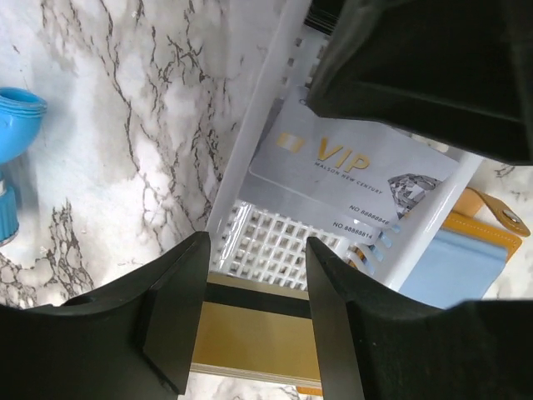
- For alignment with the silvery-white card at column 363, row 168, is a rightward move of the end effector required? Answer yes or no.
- Yes.
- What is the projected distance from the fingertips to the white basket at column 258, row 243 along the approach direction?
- Roughly 2.9 cm ahead of the tips.
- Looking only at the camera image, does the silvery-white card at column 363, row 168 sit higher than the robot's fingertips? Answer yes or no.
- Yes.
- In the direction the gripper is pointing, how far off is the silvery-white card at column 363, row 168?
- About 3.5 cm.
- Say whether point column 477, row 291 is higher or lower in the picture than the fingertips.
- Point column 477, row 291 is lower in the picture.
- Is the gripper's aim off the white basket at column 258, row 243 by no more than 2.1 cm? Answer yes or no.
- No.
